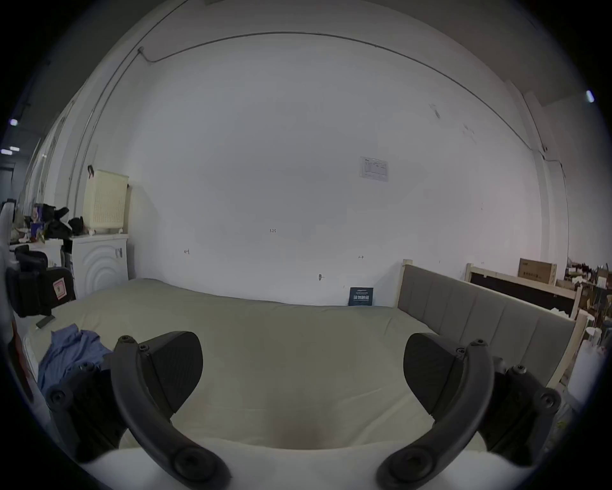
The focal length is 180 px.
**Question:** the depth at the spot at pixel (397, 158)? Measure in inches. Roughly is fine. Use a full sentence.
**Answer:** The spot at pixel (397, 158) sits 46 in from the camera.

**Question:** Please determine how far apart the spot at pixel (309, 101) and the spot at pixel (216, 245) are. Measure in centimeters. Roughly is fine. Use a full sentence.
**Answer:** In the real scene, the spot at pixel (309, 101) and the spot at pixel (216, 245) are separated by 127 cm, point to point.

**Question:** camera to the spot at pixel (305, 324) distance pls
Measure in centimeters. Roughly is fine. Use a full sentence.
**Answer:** In camera coordinates, the spot at pixel (305, 324) has a depth of 87 cm.

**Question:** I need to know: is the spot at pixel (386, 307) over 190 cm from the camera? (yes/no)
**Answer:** No

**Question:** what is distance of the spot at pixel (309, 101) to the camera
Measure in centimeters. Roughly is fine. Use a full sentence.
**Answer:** From where the picture was taken, the spot at pixel (309, 101) is about 110 cm away.

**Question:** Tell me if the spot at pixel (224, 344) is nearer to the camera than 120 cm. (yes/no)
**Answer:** Yes

